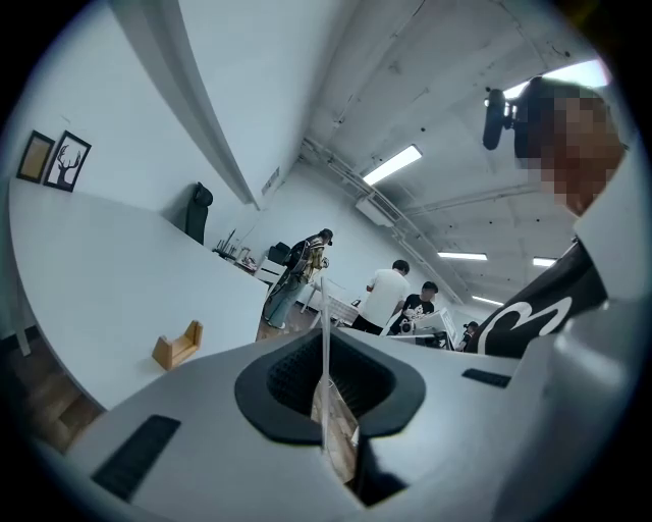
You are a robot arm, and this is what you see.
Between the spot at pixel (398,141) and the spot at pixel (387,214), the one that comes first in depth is the spot at pixel (398,141).
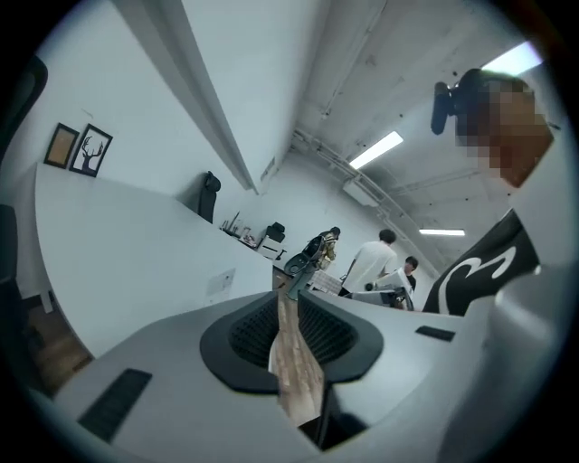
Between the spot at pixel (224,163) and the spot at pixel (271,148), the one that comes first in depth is the spot at pixel (224,163).
